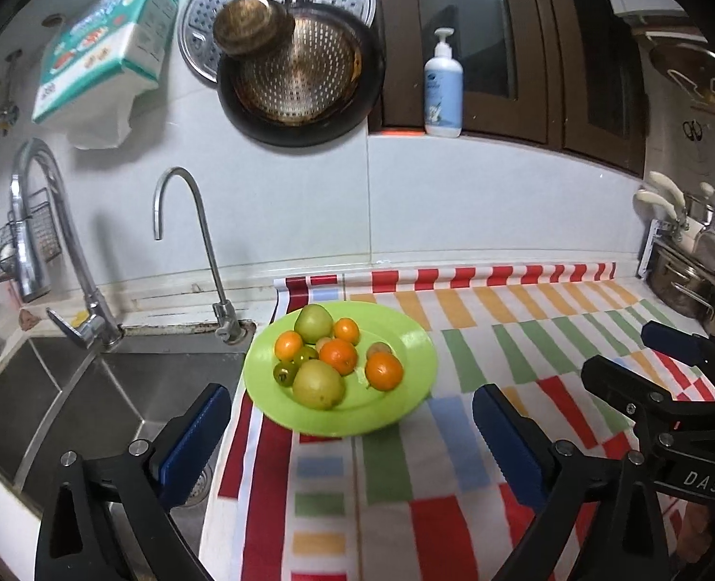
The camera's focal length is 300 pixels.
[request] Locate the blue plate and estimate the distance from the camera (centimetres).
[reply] not in this picture
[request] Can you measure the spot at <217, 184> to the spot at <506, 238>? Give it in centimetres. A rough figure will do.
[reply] 49
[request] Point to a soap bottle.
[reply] <444, 89>
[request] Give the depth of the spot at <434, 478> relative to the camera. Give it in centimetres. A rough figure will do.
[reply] 21
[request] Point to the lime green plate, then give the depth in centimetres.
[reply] <413, 351>, 34 cm
